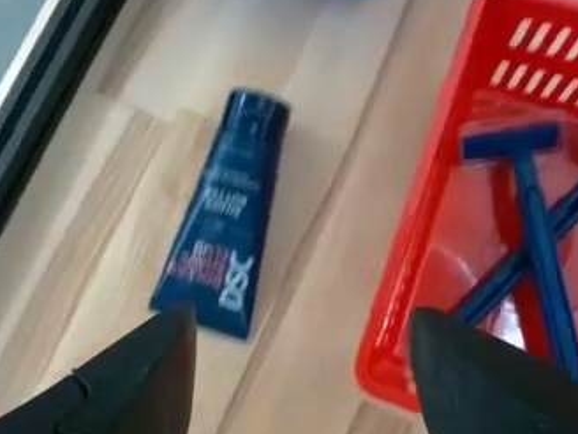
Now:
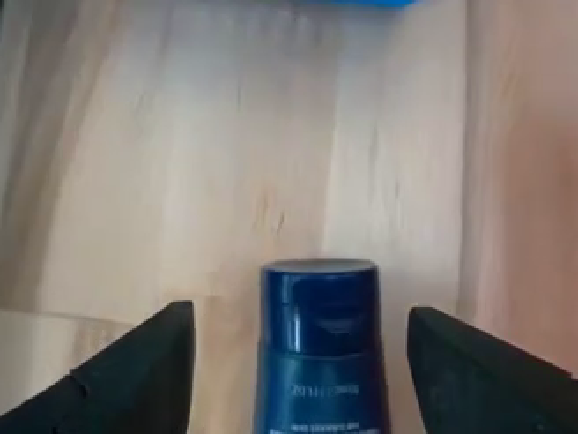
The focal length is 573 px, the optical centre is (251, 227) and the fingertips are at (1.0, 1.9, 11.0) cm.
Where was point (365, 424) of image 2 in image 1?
[254, 180]
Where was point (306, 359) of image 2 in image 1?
[235, 134]
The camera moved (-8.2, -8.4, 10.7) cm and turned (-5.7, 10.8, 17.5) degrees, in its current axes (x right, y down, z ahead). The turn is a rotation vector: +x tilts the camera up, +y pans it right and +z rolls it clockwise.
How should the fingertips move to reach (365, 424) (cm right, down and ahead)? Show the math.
Match in image 1: (254, 180)
Lens distortion: small
Corrected for the turn = (254, 180) rotated by (5.7, -10.8, -17.5) degrees = (122, 139)
Shift in y = 139 - 424 = -285 px
Pixels from centre = 139 - 227 = -88 px
Depth = (focal length * move down - pixels from centre * move ahead) / shift = (573 * (-8.4) - (-88) * 10.7) / (-285) = (-4813.2 - (-941.6)) / (-285) = -3871.6 / (-285) = 13.6 cm
Right of the camera = (x - centre x) * depth / focal length = (365 - 251) * 13.6 / 573 = 2.7 cm
Down from the camera = (y - centre y) * depth / focal length = (424 - 227) * 13.6 / 573 = 4.7 cm
From the fingertips = (right, down, depth) - fingertips = (2.7, 4.7, 13.6) - (1.0, 1.9, 11.0) = (1.7, 2.8, 2.6) cm
Between the fingers? no
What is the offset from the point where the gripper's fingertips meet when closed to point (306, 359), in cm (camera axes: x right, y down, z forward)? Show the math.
Match in image 1: (235, 134)
Lens distortion: small
Corrected for the turn = (235, 134) rotated by (5.7, -10.8, -17.5) degrees = (87, 98)
Shift in y = 98 - 359 = -261 px
Pixels from centre = 98 - 227 = -129 px
Depth = (focal length * move down - pixels from centre * move ahead) / shift = (573 * (-8.4) - (-129) * 10.7) / (-261) = (-4813.2 - (-1380.3)) / (-261) = -3432.9 / (-261) = 13.2 cm
Right of the camera = (x - centre x) * depth / focal length = (306 - 251) * 13.2 / 573 = 1.3 cm
Down from the camera = (y - centre y) * depth / focal length = (359 - 227) * 13.2 / 573 = 3.0 cm
From the fingertips = (right, down, depth) - fingertips = (1.3, 3.0, 13.2) - (1.0, 1.9, 11.0) = (0.3, 1.1, 2.2) cm
Between the fingers? no
